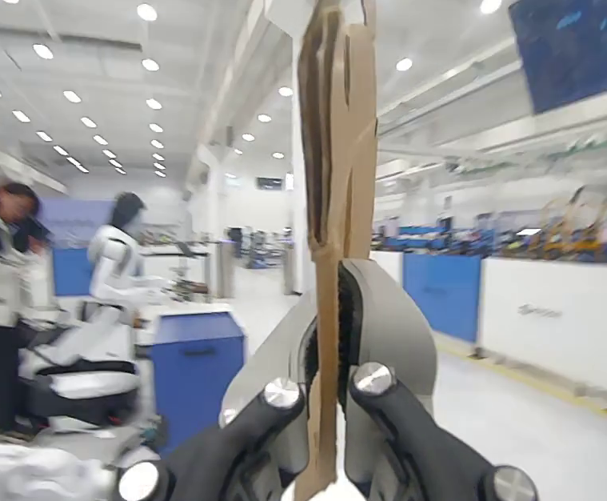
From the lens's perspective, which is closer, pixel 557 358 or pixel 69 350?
pixel 69 350

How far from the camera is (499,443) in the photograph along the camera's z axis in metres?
2.313

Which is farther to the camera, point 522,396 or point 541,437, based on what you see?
point 522,396

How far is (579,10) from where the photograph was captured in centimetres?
314.2

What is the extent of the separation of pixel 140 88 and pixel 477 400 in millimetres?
7352

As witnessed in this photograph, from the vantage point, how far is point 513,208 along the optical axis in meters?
5.137

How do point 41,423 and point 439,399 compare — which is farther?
point 439,399

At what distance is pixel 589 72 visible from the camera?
124.36 inches

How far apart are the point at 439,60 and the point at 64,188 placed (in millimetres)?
6731

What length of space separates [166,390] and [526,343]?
3464 millimetres

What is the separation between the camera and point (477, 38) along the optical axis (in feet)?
17.671

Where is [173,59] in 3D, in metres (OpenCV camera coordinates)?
(-2.056, -3.107, 6.544)

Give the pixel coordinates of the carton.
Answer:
[339,148]

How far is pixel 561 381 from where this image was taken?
3358 millimetres

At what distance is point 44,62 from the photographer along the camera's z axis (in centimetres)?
608.7

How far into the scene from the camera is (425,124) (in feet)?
22.077

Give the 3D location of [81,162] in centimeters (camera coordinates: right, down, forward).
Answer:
(-402.3, -163.3, 728.1)

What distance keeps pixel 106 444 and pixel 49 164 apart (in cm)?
658.4
